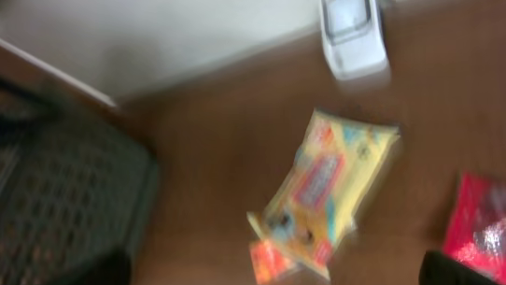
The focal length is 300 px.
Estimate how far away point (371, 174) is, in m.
0.386
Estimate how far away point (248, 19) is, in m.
0.624
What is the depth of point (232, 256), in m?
0.502
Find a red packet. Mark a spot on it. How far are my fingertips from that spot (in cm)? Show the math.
Where the fingertips would meet: pixel (273, 263), depth ≈ 9.5 cm
Red packet: pixel (273, 264), depth ≈ 43.4 cm
Ahead = object depth − fingertip depth = 43.4 − 9.5 = 33.9 cm
Right of the fingertips ≈ -0.1 cm
Down from the fingertips ≈ 12.7 cm
Straight-line distance = √(ahead² + right² + down²) = √(33.9² + (-0.1)² + 12.7²) = 36.2 cm
